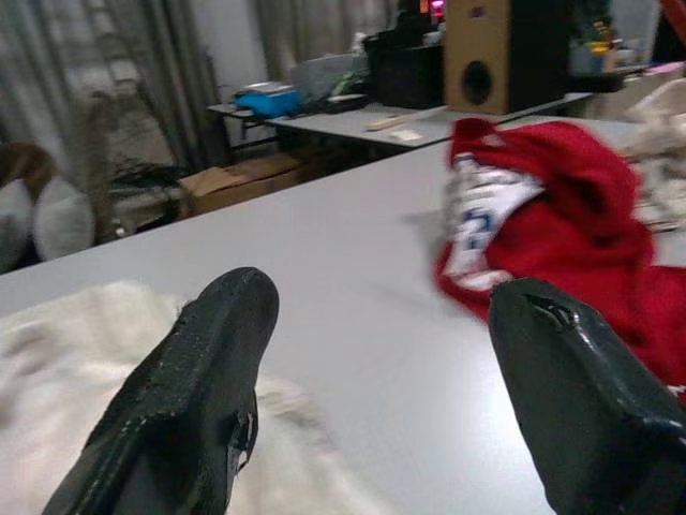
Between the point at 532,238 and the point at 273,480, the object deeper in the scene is the point at 532,238.
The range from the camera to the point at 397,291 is 44.2 centimeters.
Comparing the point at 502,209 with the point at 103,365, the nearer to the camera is the point at 103,365.
